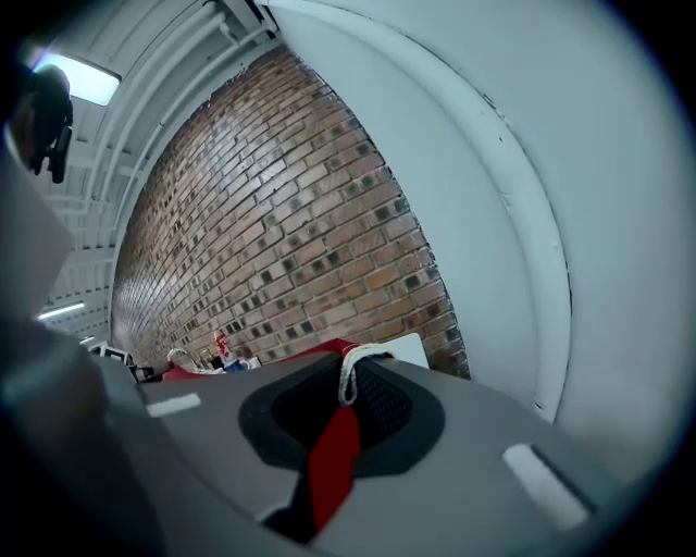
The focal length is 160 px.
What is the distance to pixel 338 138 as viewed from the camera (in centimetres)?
49.2

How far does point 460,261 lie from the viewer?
360 millimetres

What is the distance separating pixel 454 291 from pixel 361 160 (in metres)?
0.52

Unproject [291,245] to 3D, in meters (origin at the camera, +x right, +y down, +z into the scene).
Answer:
(-0.208, -0.102, 0.567)

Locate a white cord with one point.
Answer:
(351, 370)

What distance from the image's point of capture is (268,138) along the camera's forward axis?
52.7 cm

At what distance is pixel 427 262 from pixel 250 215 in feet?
2.24

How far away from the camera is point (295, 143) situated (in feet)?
1.69

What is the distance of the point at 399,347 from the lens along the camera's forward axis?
0.44 meters

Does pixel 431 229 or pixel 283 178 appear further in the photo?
pixel 283 178

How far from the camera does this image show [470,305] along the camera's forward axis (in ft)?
1.28

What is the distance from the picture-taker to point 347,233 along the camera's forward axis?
53.3cm

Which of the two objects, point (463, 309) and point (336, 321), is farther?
point (336, 321)

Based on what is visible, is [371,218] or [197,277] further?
[197,277]

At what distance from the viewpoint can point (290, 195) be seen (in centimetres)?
54.4

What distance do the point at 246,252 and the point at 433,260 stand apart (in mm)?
701

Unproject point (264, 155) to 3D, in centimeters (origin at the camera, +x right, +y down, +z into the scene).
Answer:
(-34.6, -48.2, 53.9)

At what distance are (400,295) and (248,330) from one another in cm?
66.4
